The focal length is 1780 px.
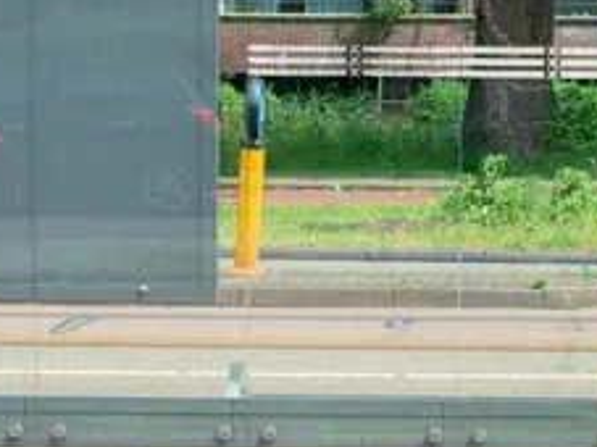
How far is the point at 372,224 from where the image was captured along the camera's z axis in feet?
19.9

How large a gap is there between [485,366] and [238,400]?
0.84 m

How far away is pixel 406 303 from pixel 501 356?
1.24 ft

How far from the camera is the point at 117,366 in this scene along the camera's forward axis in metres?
6.24

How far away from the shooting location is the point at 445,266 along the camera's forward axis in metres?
6.12

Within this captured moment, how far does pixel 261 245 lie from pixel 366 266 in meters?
0.38

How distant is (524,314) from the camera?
610cm

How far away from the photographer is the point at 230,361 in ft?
20.6

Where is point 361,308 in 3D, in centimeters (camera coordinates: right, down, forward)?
(22, 30, 616)

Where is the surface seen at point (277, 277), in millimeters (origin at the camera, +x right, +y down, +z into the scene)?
(-72, 187, 6232)

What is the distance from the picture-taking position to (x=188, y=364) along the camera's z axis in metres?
6.31

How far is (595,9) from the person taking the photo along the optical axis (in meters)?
5.91

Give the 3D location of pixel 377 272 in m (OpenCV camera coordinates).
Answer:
(0.27, 0.17, 6.13)

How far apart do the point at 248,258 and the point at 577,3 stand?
143 centimetres

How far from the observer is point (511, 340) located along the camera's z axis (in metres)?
6.05

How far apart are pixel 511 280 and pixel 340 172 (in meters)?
0.70

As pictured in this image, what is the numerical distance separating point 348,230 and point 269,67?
0.63 m

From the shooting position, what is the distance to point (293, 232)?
6206 mm
